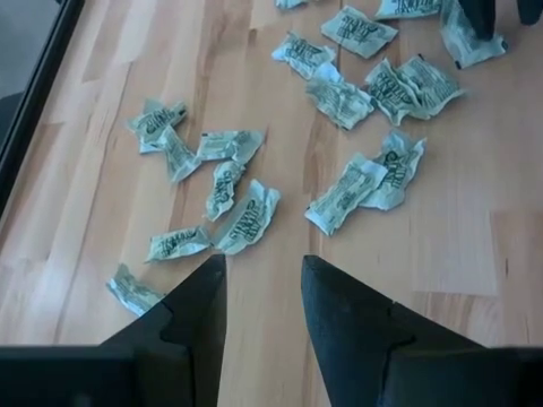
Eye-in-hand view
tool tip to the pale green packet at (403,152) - 0.17 m
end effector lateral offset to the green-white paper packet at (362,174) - right 0.07 m
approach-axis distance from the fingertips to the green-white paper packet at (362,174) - 0.13 m
